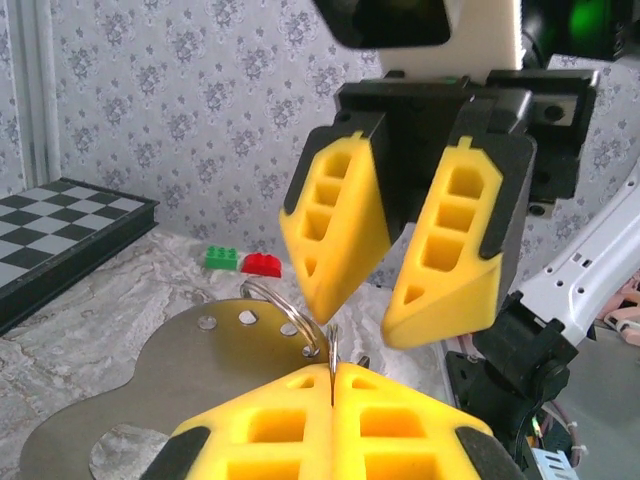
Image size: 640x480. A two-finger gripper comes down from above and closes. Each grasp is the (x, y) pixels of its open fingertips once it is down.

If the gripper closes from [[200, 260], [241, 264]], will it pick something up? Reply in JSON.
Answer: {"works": true}

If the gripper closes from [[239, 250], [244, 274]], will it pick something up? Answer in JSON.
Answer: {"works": false, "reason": "slips"}

